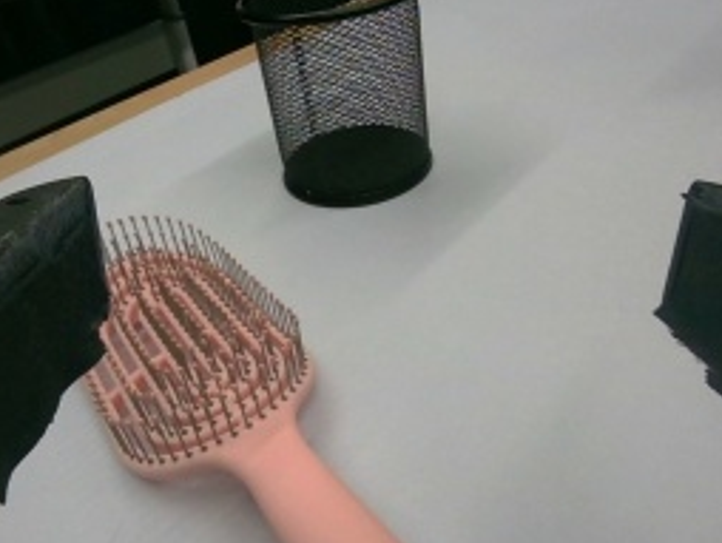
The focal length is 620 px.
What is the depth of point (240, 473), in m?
0.173
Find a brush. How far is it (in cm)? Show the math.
Location: (200, 379)
Opposite edges: (126, 464), (314, 370)
Size in pixels = √((314 − 126)² + (464 − 370)²) = 210 px
Actual size ≈ 6.8 cm
Distance = focal length × actual size / size in pixels = 620 × 6.8 / 210 = 20.1 cm
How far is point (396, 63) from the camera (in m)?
0.288
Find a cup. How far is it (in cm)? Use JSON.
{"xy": [333, 18], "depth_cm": 26.1}
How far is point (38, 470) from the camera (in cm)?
20.7
